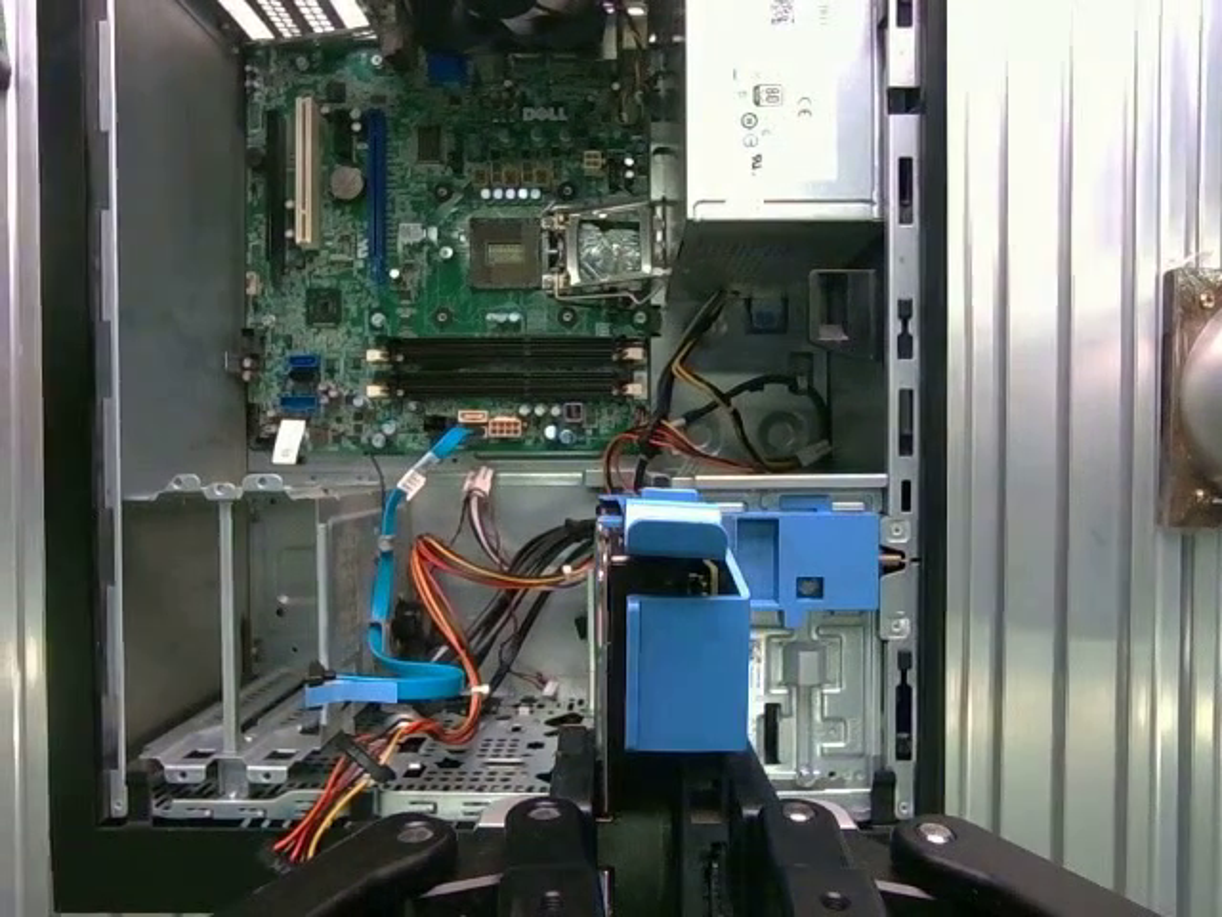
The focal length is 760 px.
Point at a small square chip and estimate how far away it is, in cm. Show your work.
Location: (506, 262)
Edge pixels: (505, 218), (505, 289)
Apparent size = 289 - 218 = 71 px
Real size ≈ 4.2 cm
Distance = focal length · real size / apparent size = 760 · 4.2 / 71 = 45.0 cm
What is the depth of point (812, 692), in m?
0.306
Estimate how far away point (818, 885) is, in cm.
8.9
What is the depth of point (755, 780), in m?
0.120
